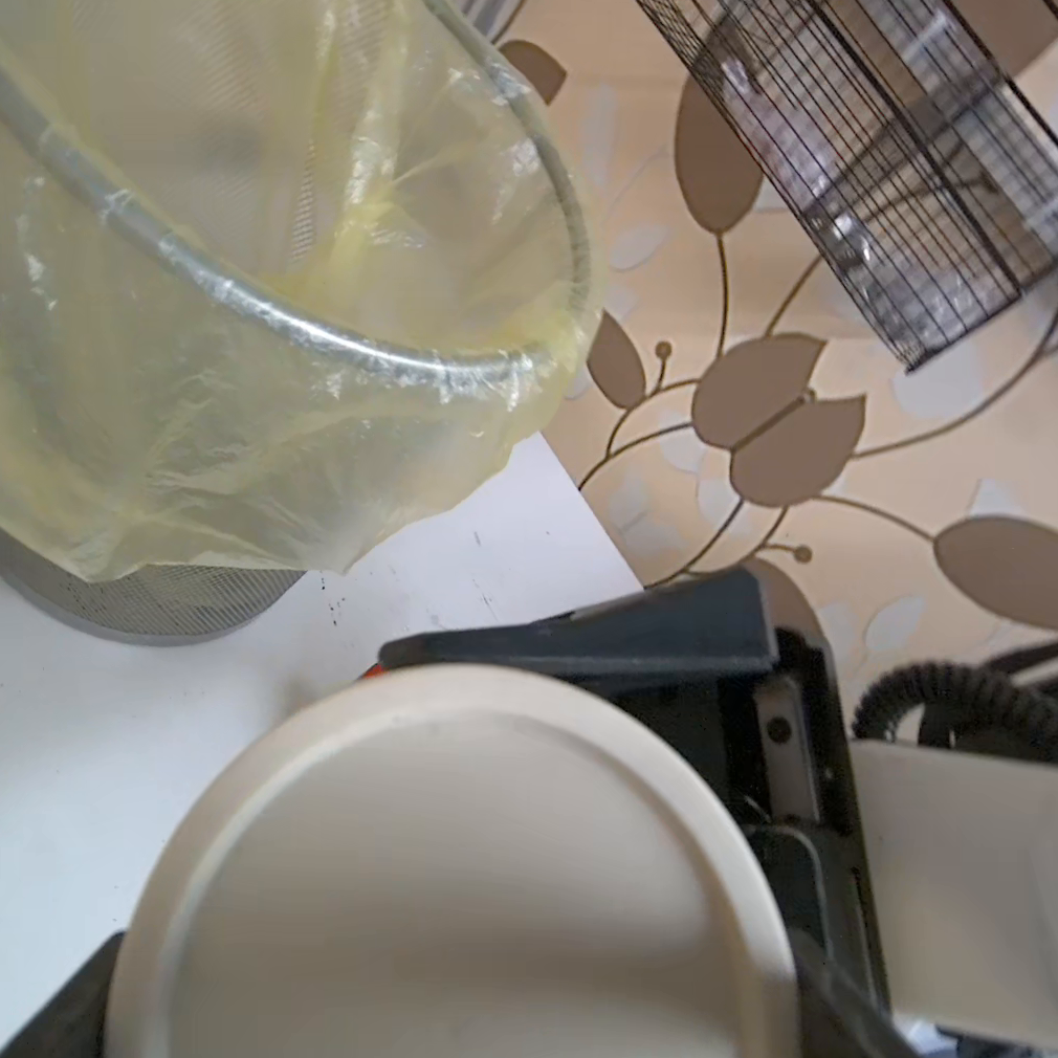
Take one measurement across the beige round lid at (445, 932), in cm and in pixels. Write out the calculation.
True size ≈ 7.5 cm
Opposite edges: (129, 932), (784, 932)
Size in the image = 784 - 129 = 655 px
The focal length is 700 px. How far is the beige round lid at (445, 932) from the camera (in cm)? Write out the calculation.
Depth = focal length * true size / size in the image = 700 * 7.5 / 655 = 8.0 cm
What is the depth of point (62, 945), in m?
0.33
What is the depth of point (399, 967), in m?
0.08
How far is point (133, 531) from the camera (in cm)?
25.1
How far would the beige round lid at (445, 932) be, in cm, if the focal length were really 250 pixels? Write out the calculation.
Depth = focal length * true size / size in the image = 250 * 7.5 / 655 = 2.9 cm
